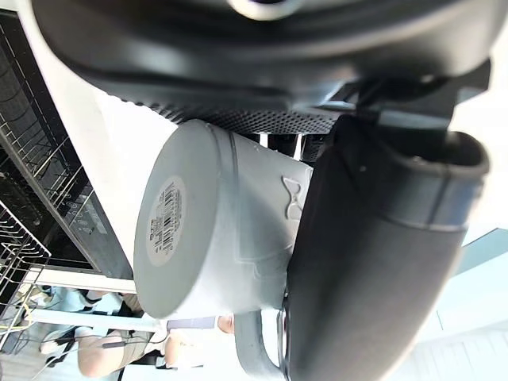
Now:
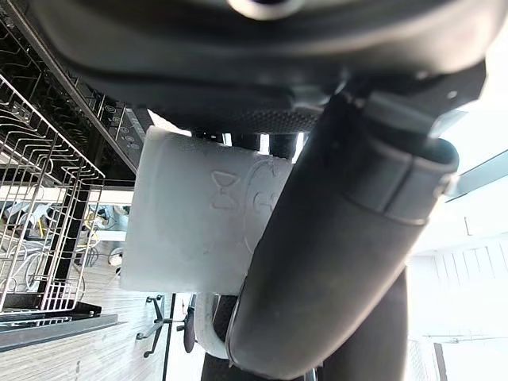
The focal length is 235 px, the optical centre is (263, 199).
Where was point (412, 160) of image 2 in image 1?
moved
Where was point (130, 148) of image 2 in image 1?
[82, 232]
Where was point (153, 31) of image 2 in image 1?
on the gripper
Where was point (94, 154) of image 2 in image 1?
[43, 233]
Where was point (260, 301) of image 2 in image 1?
on the gripper
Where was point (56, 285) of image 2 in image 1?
out of view
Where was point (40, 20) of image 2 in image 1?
on the gripper
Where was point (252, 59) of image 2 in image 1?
on the gripper
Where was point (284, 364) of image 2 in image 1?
out of view
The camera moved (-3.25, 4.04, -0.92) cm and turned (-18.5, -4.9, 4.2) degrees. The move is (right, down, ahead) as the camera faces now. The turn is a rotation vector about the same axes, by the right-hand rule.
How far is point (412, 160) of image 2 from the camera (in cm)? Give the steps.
In image 1: it moved, so can't triangulate
Depth by eye: about 4.3 cm
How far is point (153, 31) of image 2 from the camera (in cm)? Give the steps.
In image 1: it moves with the camera, so can't triangulate
Depth by eye: about 4.2 cm
